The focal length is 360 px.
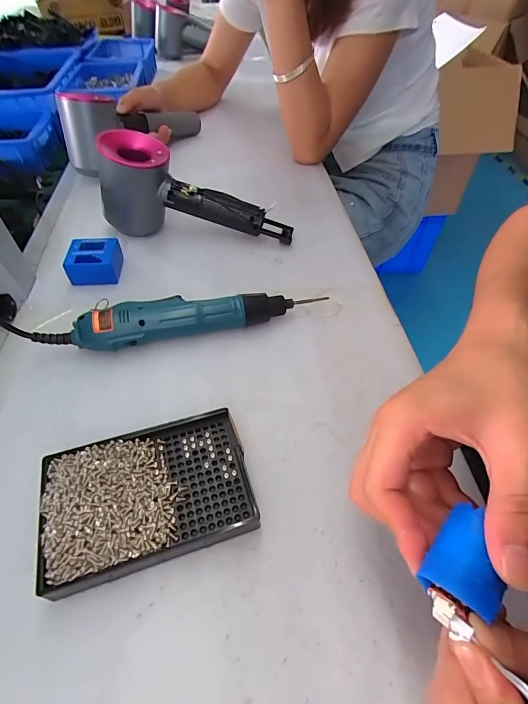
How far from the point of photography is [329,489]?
0.895 ft

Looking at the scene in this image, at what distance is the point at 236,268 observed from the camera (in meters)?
0.432

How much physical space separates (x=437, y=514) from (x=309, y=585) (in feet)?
0.320

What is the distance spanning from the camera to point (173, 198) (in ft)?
1.400

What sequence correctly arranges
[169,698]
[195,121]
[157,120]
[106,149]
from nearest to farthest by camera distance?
1. [169,698]
2. [106,149]
3. [157,120]
4. [195,121]

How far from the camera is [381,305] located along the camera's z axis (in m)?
0.402

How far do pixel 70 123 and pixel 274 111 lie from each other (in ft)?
1.557

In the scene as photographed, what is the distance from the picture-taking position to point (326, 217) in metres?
0.510

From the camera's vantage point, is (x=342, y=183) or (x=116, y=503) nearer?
(x=116, y=503)

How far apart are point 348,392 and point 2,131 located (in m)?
0.707

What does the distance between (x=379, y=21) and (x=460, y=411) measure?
0.577 meters

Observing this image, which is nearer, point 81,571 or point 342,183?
point 81,571

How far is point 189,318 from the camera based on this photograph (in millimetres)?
344

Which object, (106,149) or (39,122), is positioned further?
(39,122)

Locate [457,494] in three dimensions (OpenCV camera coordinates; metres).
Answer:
(0.111, 0.082, 0.207)

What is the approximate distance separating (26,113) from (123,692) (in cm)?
80.3

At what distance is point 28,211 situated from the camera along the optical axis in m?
0.506

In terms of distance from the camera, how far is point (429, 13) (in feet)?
1.872

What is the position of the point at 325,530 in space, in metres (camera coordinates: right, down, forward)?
(0.043, 0.127, 0.255)

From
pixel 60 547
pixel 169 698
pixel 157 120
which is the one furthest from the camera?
pixel 157 120

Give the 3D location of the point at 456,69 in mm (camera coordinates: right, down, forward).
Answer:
(494, -725, 923)

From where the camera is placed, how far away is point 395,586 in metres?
0.233

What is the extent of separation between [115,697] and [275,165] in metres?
0.672
